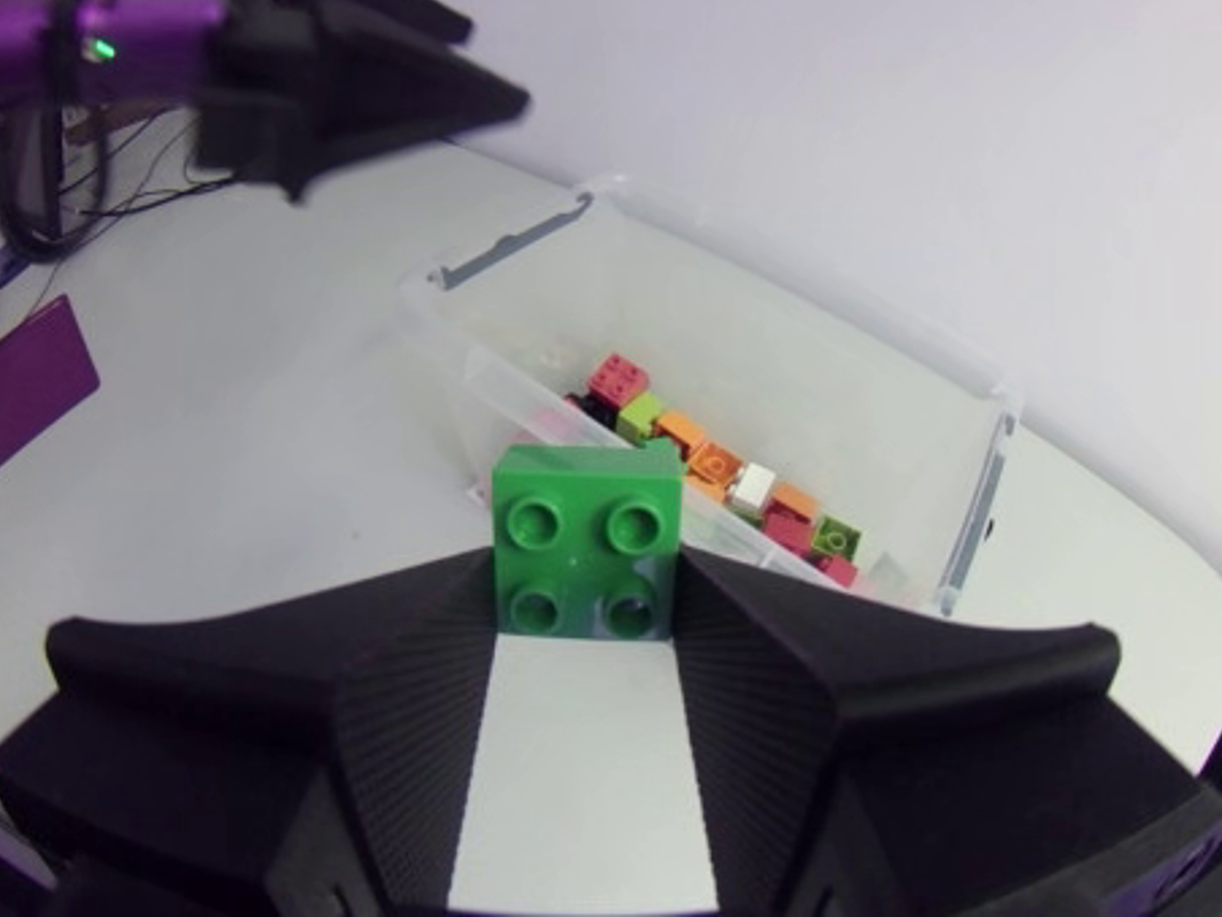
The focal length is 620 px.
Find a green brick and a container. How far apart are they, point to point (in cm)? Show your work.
Green brick: at (582, 499), depth ≈ 9.8 cm
Container: at (847, 398), depth ≈ 33.9 cm
Gap in the image plane ≈ 15.2 cm
Depth gap = 33.9 − 9.8 = 24.1 cm
Total distance = √(gap in the image plane² + depth gap²) = √(15.2² + 24.1²) = 28.5 cm
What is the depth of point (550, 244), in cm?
35.7
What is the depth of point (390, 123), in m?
0.162
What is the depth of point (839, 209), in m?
0.529
